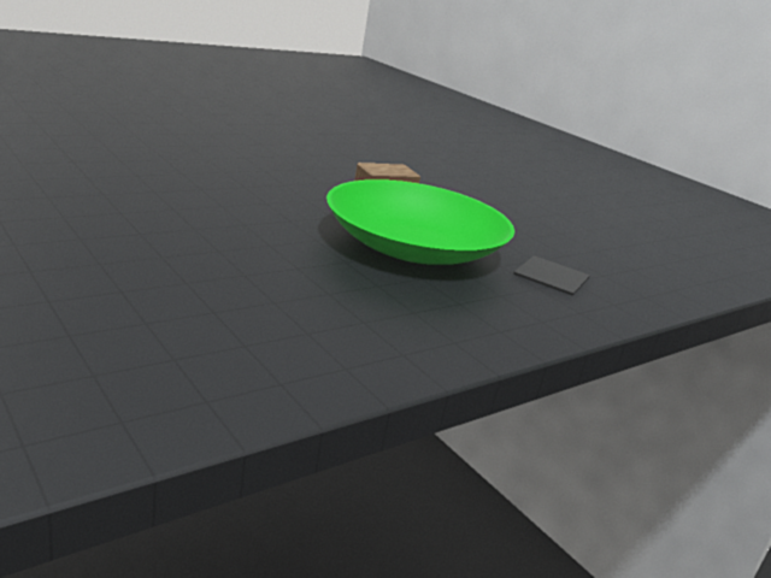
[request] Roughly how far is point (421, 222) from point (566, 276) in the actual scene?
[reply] approx. 140 mm
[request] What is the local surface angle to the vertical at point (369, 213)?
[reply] approx. 60 deg
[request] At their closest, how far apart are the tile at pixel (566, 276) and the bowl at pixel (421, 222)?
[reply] approx. 24 mm
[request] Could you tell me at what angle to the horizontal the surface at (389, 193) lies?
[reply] approx. 49 deg
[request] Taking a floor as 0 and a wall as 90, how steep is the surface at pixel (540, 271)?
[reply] approx. 0 deg
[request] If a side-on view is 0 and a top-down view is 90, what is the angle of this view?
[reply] approx. 25 deg
